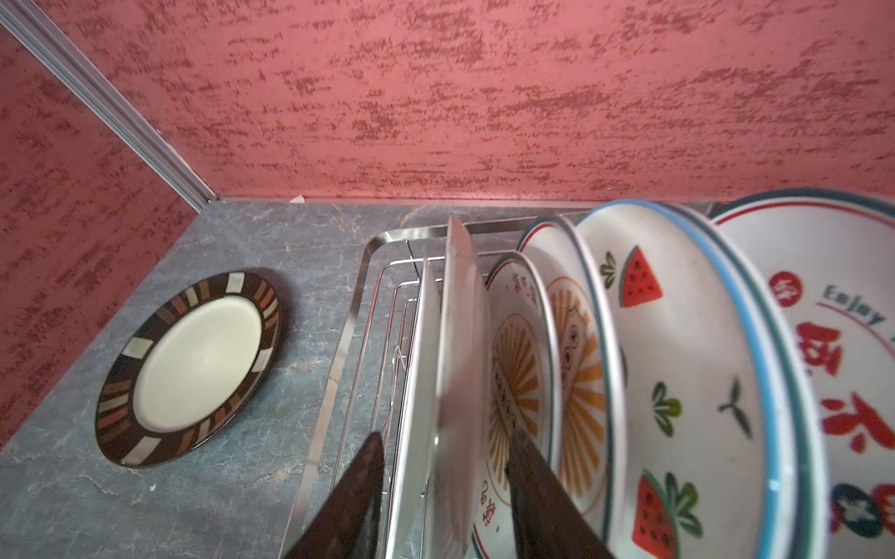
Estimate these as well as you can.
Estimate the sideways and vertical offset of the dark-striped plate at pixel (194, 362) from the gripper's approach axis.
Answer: left: 29.9 centimeters; down: 17.8 centimeters
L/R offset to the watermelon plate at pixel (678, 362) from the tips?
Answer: right: 10.7 centimeters
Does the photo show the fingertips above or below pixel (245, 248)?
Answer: below
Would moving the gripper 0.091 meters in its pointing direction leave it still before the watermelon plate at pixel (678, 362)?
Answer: nope
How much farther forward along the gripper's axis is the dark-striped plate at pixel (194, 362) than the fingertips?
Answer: ~23.7 centimeters
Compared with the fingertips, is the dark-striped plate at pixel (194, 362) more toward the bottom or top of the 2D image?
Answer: top
